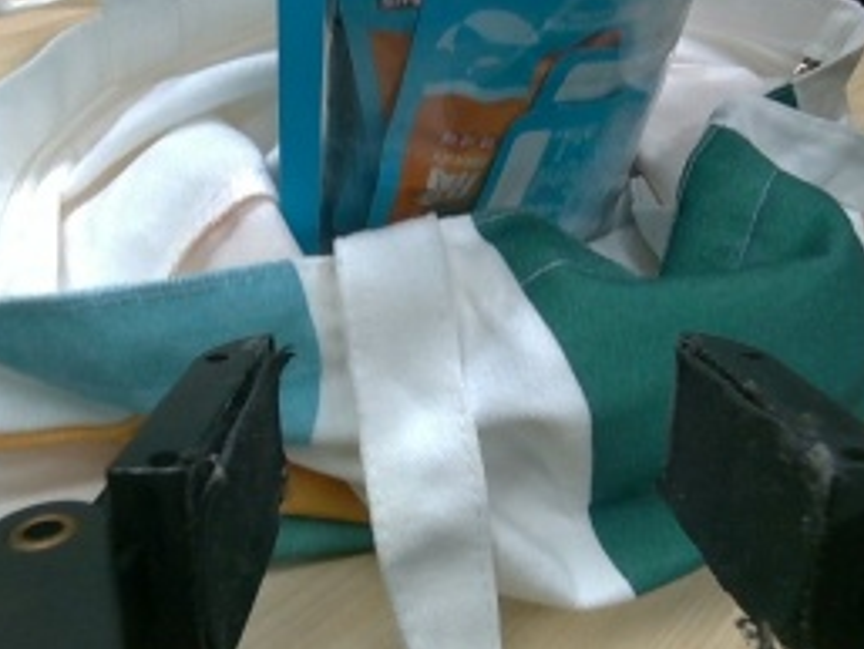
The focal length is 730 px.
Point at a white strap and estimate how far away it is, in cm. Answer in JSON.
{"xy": [428, 499], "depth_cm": 14.5}
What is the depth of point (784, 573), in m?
0.076
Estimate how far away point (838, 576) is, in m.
0.071
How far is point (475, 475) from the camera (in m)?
0.146
